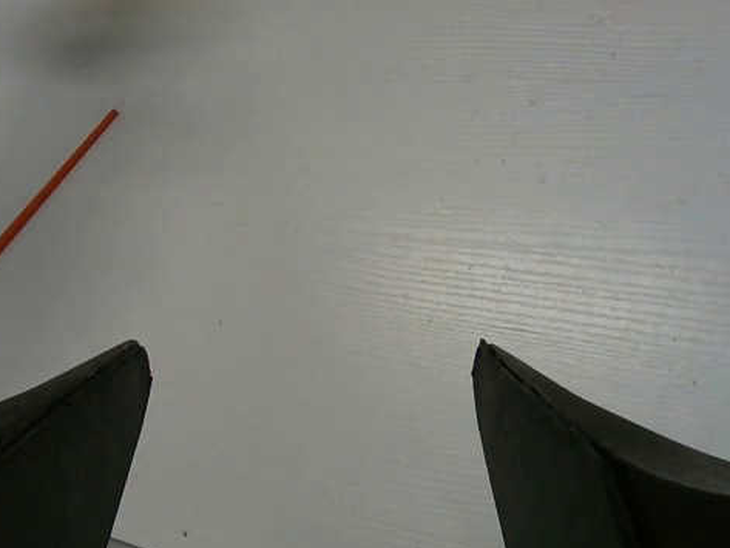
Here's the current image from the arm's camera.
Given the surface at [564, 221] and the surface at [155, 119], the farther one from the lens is the surface at [155, 119].
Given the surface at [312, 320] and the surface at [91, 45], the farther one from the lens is the surface at [91, 45].
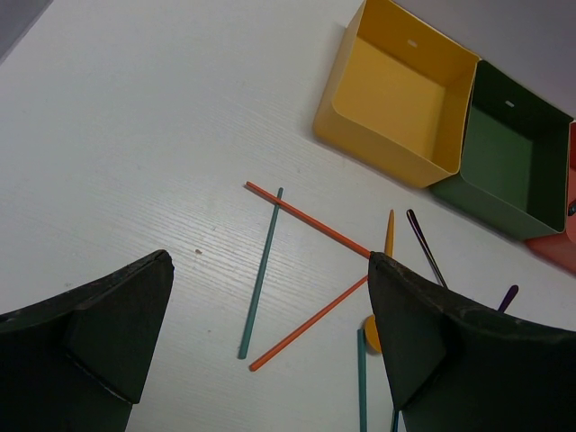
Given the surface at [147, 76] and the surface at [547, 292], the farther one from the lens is the surface at [547, 292].
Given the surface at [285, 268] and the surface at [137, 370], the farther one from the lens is the surface at [285, 268].
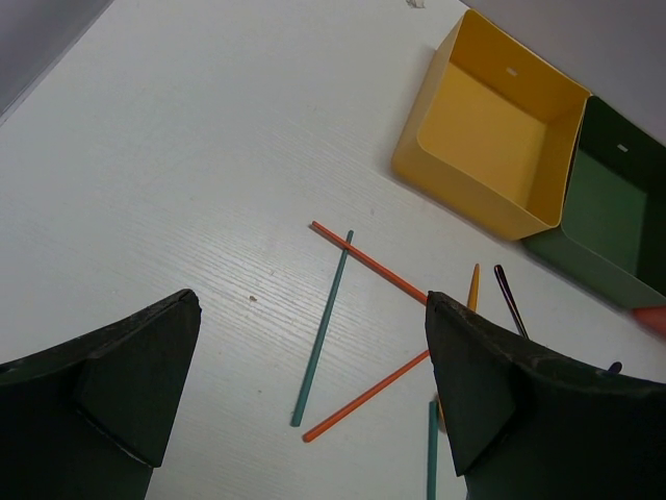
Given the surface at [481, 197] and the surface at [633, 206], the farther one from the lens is the surface at [633, 206].
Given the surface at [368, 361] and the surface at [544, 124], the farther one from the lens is the surface at [544, 124].
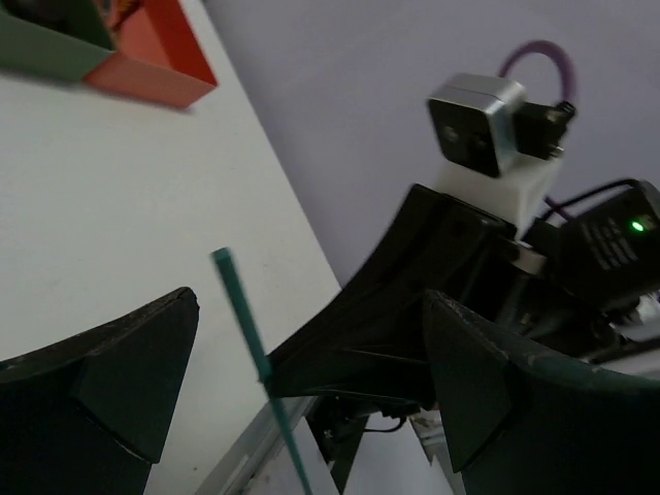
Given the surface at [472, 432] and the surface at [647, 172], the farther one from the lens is the surface at [647, 172].
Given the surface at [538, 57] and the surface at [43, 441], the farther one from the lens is the surface at [538, 57].
